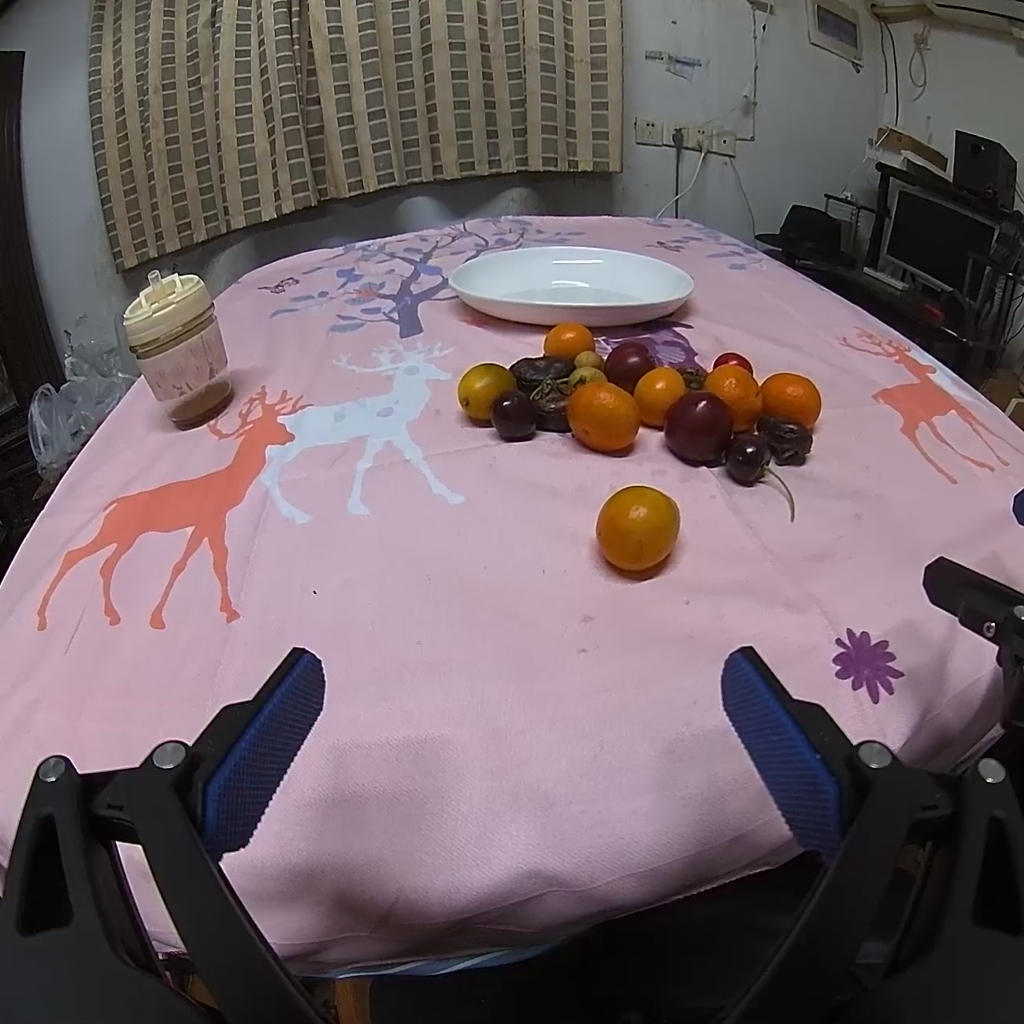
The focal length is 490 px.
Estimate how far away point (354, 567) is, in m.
0.220
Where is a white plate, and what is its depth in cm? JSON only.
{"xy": [571, 285], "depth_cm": 50.8}
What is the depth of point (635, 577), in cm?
20.7
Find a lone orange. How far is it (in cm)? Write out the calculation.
Position in the image: (636, 525)
Edges: (618, 571), (655, 488)
Span in pixels = sqrt((655 - 618)^2 + (571 - 488)^2) = 91 px
Actual span: about 3.9 cm
Distance from the camera = focal length * actual span / span in pixels = 490 * 3.9 / 91 = 21.0 cm
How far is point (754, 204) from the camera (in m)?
1.182
